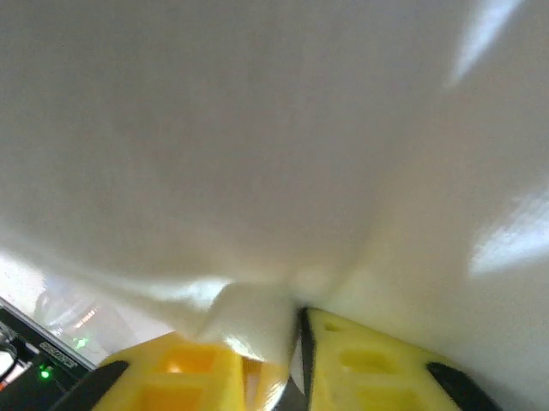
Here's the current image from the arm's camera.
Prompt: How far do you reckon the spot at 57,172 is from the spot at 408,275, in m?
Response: approximately 0.145m

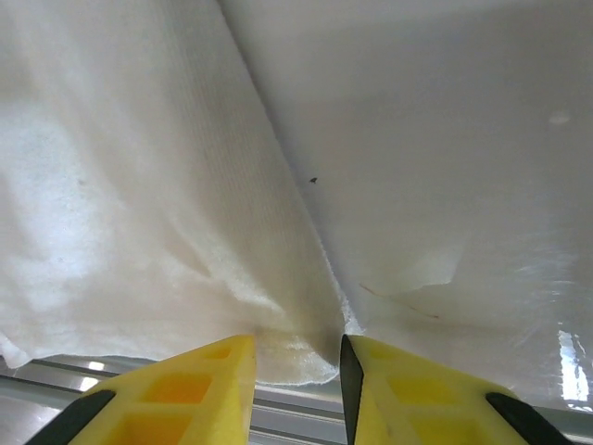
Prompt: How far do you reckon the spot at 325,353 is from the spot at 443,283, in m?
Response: approximately 0.035m

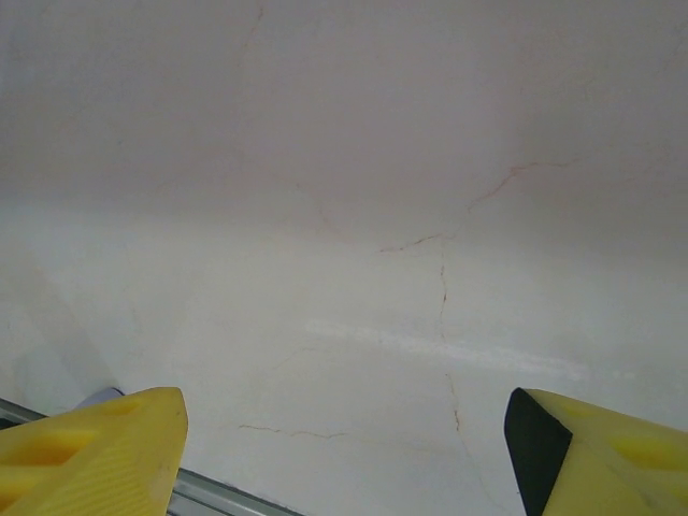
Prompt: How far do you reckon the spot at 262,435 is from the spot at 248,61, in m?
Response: approximately 0.261m

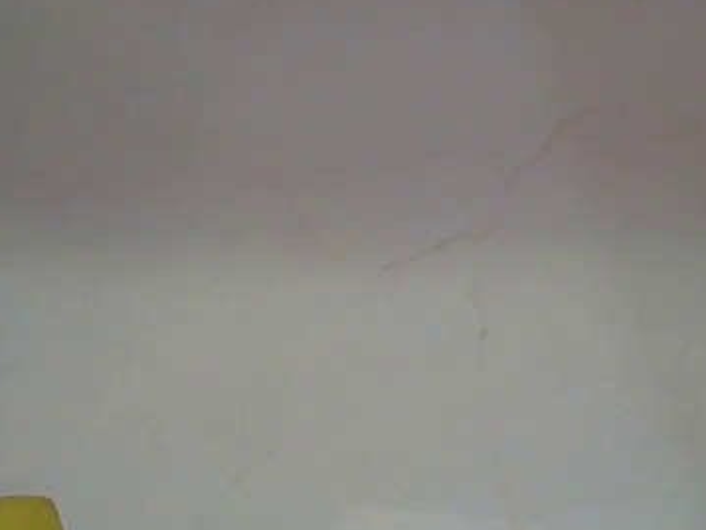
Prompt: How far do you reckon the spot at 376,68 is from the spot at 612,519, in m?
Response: approximately 0.176m

